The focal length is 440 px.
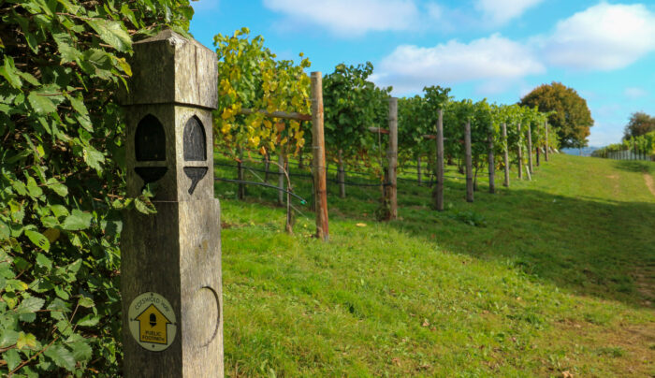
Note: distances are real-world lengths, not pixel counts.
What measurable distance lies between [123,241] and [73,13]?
83 centimetres

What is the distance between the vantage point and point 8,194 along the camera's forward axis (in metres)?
1.56

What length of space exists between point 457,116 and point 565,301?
1076 cm

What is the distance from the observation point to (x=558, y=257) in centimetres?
916

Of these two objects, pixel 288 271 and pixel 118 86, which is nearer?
pixel 118 86

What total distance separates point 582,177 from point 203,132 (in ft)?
94.7

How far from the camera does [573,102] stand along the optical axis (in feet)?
194

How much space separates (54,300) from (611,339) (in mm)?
6292

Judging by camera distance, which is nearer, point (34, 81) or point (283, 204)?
point (34, 81)

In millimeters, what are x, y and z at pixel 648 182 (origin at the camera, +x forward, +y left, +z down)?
(24828, -18111, -343)

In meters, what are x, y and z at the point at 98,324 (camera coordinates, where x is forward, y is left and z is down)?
(2.05, 1.06, 0.63)

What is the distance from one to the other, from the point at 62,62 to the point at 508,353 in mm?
5058

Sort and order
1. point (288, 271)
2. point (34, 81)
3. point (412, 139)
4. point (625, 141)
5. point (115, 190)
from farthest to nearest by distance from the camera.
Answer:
point (625, 141) → point (412, 139) → point (288, 271) → point (115, 190) → point (34, 81)

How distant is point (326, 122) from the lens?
10820 mm

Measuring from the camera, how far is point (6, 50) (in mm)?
1668

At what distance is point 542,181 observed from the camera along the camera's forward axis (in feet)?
75.7

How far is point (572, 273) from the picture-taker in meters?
8.23

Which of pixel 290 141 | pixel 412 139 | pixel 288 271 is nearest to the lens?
pixel 288 271

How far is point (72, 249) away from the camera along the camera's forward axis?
6.15 feet

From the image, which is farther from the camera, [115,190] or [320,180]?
[320,180]

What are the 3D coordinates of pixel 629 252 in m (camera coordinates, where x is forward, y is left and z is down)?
(10.08, -6.90, 1.44)

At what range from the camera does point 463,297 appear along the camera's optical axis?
6.29m

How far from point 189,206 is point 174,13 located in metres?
1.13
